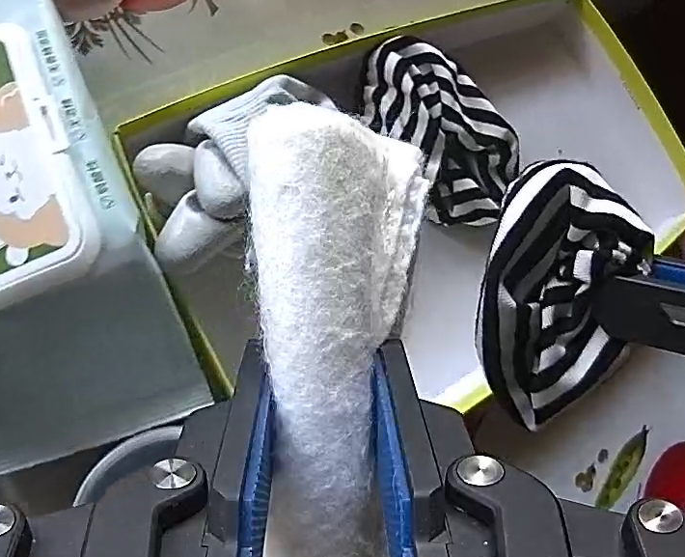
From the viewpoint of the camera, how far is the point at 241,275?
0.225 m

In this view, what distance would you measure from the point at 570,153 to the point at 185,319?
0.229m

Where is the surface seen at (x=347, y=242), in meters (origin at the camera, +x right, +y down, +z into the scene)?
(0.001, -0.007, 0.109)

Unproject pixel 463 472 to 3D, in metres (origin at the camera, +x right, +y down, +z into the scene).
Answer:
(0.018, 0.029, 0.083)

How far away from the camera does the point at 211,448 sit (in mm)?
91

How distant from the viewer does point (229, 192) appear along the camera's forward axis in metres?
0.190

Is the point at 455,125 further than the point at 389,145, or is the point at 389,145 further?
the point at 455,125

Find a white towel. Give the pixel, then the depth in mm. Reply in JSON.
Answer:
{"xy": [331, 236], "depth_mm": 107}

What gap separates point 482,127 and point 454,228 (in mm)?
48

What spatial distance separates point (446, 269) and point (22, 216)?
0.180m

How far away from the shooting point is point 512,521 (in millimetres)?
73

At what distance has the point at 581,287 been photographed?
157mm

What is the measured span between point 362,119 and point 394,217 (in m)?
0.146

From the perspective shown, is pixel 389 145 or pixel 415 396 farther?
pixel 389 145

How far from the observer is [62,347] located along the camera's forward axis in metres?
0.167

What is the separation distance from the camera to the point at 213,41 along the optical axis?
260 millimetres

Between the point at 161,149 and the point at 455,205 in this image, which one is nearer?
the point at 161,149

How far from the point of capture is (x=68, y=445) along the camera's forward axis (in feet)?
0.589
